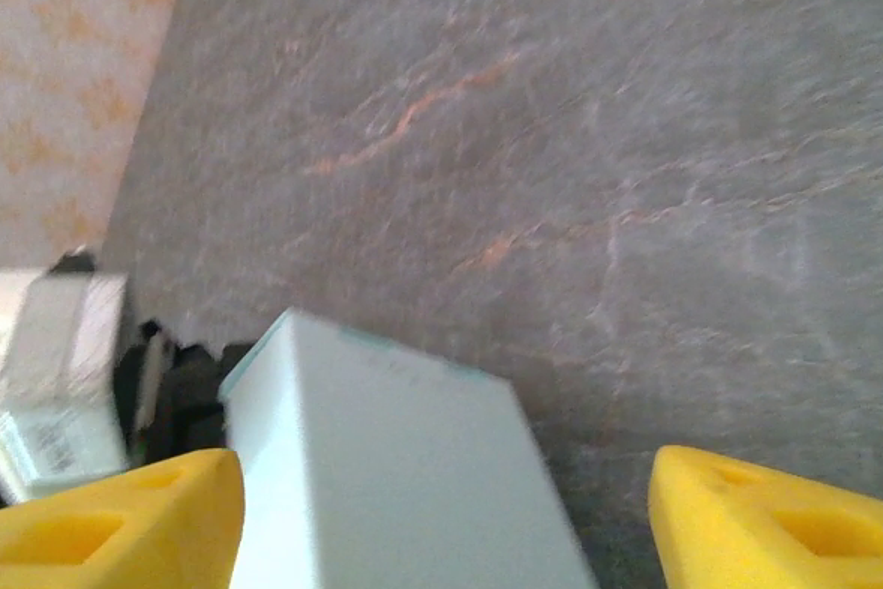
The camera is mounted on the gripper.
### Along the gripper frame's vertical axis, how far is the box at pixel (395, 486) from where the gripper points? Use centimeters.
4.5 down

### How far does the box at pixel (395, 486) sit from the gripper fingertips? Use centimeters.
6.1

